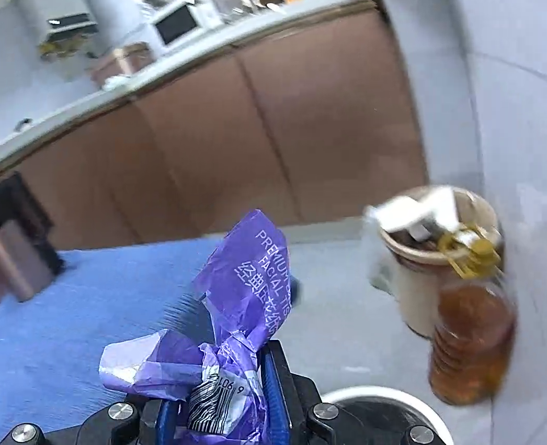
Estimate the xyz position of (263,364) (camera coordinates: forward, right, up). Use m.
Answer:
(0.102, -0.002, -0.048)

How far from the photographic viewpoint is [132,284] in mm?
417

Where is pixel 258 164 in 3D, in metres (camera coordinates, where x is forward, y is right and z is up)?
(1.091, -0.047, 0.197)

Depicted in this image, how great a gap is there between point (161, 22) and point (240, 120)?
3.001ft

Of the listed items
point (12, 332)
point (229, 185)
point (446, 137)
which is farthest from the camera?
point (229, 185)

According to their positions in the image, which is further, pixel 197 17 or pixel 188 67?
pixel 197 17

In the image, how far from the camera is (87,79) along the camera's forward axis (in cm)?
146.2

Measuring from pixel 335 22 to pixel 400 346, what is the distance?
0.848 m

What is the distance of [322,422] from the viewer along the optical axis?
2.74 inches

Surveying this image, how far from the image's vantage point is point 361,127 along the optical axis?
0.912 meters

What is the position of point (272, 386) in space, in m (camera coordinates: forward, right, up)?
(0.089, 0.001, -0.049)

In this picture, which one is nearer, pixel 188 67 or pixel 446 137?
pixel 446 137

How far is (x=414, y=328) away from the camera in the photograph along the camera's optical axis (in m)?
0.716

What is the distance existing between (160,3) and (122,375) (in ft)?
5.880

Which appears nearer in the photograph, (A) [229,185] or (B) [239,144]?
(B) [239,144]

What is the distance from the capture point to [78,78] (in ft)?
4.639

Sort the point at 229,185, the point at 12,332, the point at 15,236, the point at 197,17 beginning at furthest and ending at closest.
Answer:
the point at 197,17
the point at 229,185
the point at 15,236
the point at 12,332

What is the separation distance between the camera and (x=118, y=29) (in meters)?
1.443

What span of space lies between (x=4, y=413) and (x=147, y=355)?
37.4 cm

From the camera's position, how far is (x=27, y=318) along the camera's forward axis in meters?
0.442

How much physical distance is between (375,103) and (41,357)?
962 mm

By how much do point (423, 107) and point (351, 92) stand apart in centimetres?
26.0

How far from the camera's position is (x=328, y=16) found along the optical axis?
2.459 feet
